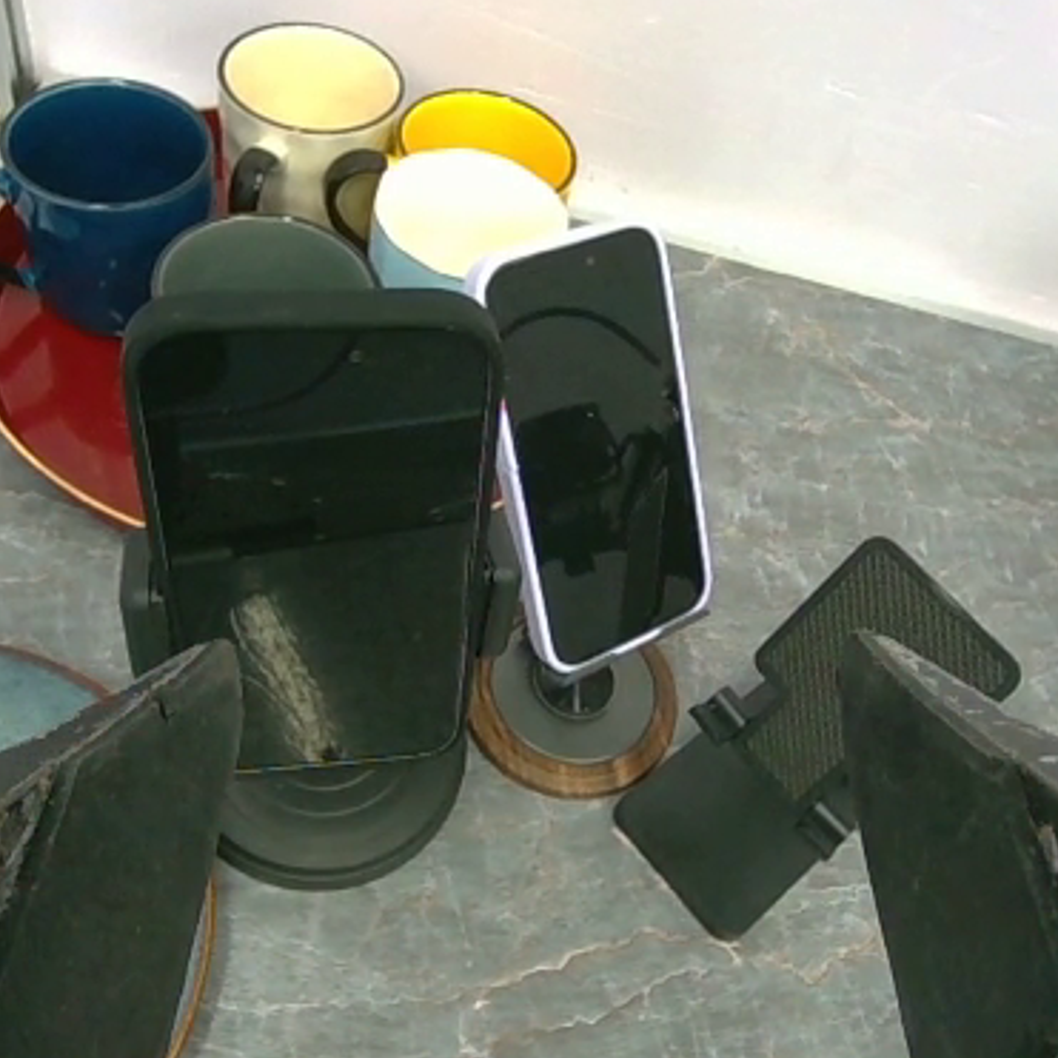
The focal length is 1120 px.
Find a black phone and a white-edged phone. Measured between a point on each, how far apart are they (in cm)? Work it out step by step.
Black phone: pixel (312, 426), depth ≈ 22.8 cm
White-edged phone: pixel (597, 440), depth ≈ 38.4 cm
Difference in the image plane ≈ 6.5 cm
Depth difference = 38.4 - 22.8 = 15.6 cm
Total distance = √(difference in the image plane² + depth difference²) = √(6.5² + 15.6²) = 16.9 cm
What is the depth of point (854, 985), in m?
0.434
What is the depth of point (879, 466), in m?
0.599
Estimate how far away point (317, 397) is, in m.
0.223
